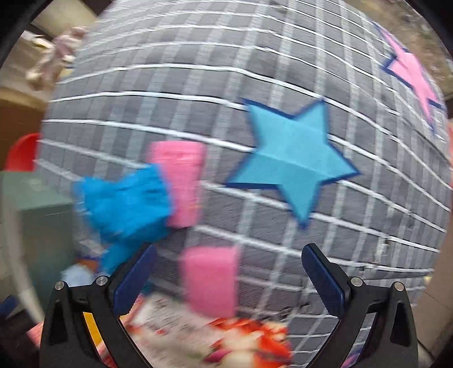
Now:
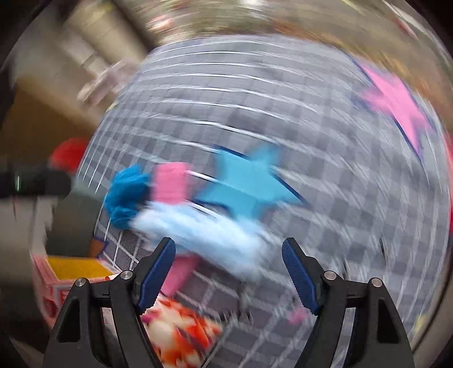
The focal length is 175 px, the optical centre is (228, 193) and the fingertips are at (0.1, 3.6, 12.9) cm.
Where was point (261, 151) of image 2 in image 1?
[302, 106]
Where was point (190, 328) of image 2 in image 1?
[261, 344]
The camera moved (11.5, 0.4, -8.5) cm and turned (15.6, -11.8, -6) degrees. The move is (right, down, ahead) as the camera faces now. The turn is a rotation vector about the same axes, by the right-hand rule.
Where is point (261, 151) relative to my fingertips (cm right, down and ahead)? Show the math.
In image 1: (302, 106)
Lens distortion: too large to triangulate
Depth by eye ≈ 21.9 cm
Right of the camera ≈ 4.3 cm
Down from the camera ≈ -5.4 cm
Offset = (right, down, depth) − fingertips = (4.3, -5.4, 21.9) − (0.1, 3.6, 12.9) = (4.2, -9.0, 9.0) cm
Would closing now pinch that exact spot? no
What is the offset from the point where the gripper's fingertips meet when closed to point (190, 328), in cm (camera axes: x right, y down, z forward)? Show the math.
In image 1: (261, 344)
Lens distortion: too large to triangulate
Depth by eye ≈ 17.8 cm
Right of the camera ≈ -5.0 cm
Down from the camera ≈ 18.1 cm
Offset = (right, down, depth) − fingertips = (-5.0, 18.1, 17.8) − (0.1, 3.6, 12.9) = (-5.1, 14.5, 4.9) cm
Would closing now pinch that exact spot? no
